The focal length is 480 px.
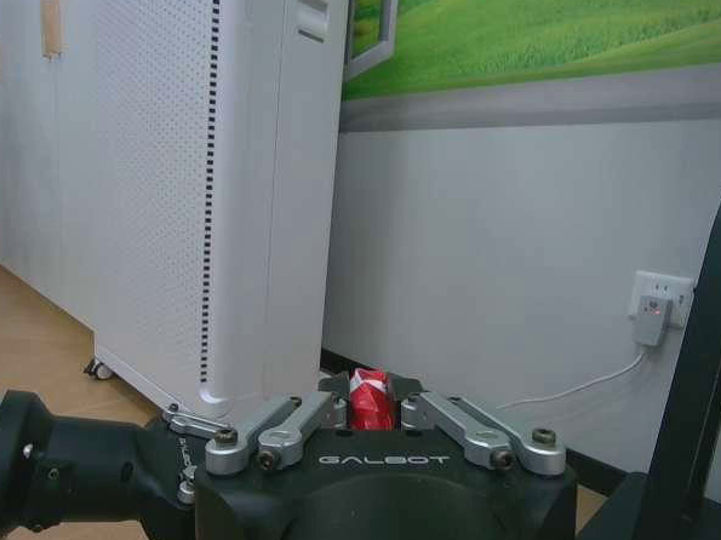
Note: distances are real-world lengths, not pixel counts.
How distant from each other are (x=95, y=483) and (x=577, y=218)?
914 millimetres

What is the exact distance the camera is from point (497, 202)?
103.2 centimetres

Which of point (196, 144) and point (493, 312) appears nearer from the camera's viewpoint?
point (196, 144)

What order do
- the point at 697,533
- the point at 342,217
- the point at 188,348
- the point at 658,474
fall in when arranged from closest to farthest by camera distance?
the point at 658,474, the point at 697,533, the point at 188,348, the point at 342,217

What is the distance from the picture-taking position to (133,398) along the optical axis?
44.06 inches

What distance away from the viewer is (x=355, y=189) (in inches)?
51.44

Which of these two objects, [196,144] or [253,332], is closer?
[196,144]

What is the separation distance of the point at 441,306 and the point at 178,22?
2.631ft

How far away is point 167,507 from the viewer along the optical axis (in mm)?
219

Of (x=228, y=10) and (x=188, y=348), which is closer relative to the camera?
(x=228, y=10)

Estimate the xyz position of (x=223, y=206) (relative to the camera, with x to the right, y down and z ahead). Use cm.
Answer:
(-23.6, -10.9, 81.0)

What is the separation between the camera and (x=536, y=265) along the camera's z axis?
98.6 centimetres

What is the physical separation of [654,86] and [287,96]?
2.089 feet

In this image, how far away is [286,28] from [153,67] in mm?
274

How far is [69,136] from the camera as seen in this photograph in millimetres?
1343

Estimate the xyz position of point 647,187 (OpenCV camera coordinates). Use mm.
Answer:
(502, -145, 843)

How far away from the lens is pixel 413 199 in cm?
118.0

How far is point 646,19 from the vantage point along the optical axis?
32.62 inches

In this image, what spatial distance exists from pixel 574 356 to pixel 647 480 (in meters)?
0.369

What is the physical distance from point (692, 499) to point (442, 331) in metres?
0.563

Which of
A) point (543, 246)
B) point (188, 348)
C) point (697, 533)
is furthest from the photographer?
point (543, 246)

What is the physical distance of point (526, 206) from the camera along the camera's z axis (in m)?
0.991

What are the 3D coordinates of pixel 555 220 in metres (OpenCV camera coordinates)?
(0.387, -0.097, 0.953)
